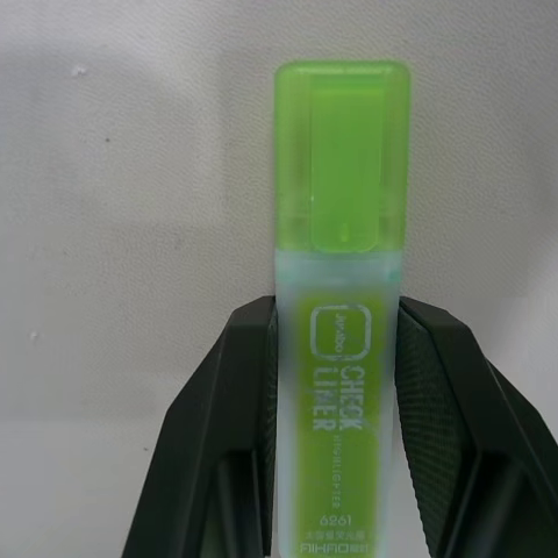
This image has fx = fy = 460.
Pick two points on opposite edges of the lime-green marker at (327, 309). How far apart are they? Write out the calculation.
Physical span ≈ 2.4 cm
Edges: (278, 309), (396, 309)
Apparent span = 396 - 278 = 118 px
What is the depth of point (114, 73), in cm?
8.5
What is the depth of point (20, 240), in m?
0.09
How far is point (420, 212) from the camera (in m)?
0.09
